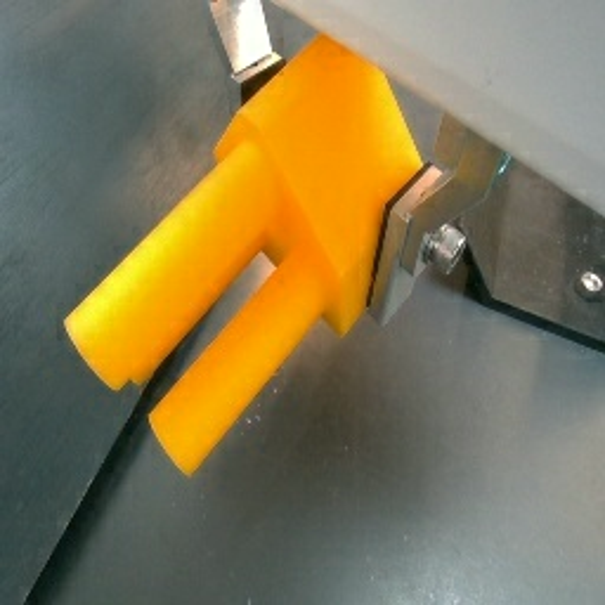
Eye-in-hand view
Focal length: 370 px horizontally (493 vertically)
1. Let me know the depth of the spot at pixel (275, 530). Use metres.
0.159 m
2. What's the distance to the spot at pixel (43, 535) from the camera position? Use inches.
5.9 in
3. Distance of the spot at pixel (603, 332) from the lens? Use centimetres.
18.4 cm
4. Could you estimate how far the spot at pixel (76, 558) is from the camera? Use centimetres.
15.7 cm
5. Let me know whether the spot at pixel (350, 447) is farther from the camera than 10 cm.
yes
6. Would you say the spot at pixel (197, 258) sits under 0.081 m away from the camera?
no
